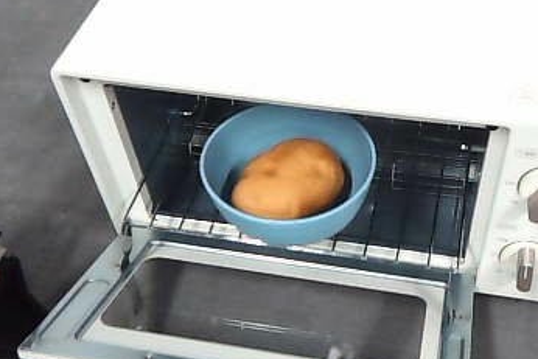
Operator: Determine the physical width of the orange-brown potato. (in cm) Leave out the unit.
Robot: 7
Operator: So how far is the blue bowl at 258,128 from the orange-brown potato at 296,177? (in cm) Leave out the unit.
Robot: 5
Operator: How far off is the blue bowl from whoever took this picture? (in cm) Leave out the unit.
Robot: 50
